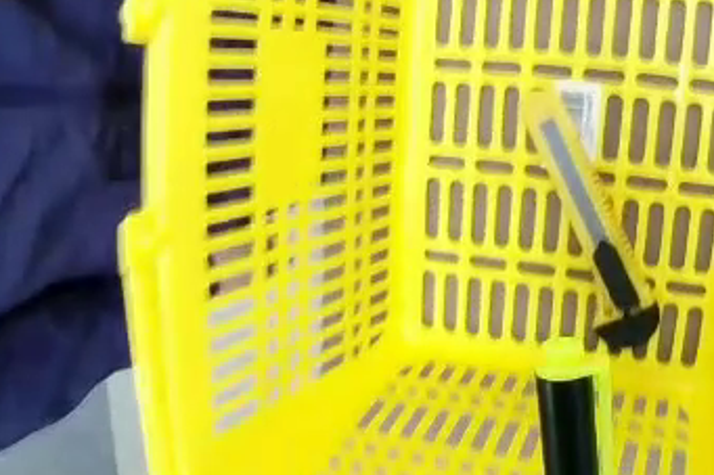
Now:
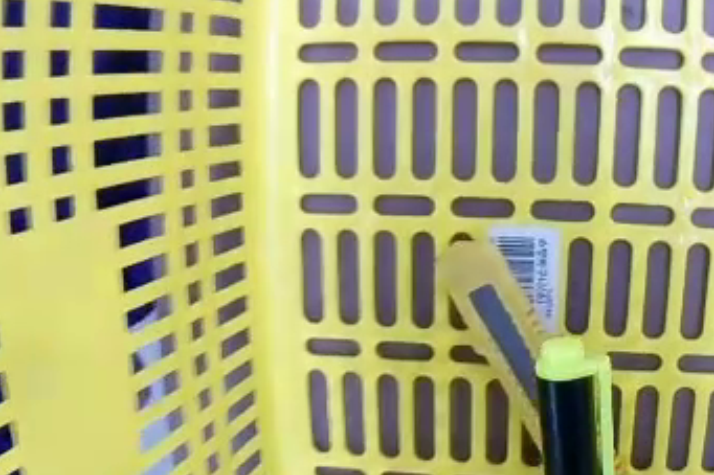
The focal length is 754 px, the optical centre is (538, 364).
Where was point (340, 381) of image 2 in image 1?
[448, 187]
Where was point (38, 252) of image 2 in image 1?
[283, 42]
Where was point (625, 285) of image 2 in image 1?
[643, 129]
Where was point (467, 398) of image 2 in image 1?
[534, 202]
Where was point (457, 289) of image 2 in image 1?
[532, 125]
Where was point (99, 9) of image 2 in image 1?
out of view
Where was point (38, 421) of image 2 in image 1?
[266, 135]
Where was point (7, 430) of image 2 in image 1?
[248, 134]
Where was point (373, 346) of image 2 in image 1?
[473, 162]
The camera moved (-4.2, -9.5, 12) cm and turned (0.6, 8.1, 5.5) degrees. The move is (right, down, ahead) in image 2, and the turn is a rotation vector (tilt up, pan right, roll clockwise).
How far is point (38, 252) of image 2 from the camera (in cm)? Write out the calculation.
Same point in image 1: (283, 42)
Lens distortion: too large to triangulate
Depth ≈ 15.3 cm
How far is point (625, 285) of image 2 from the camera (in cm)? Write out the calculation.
Same point in image 1: (643, 129)
Lens distortion: too large to triangulate
Depth ≈ 26.7 cm
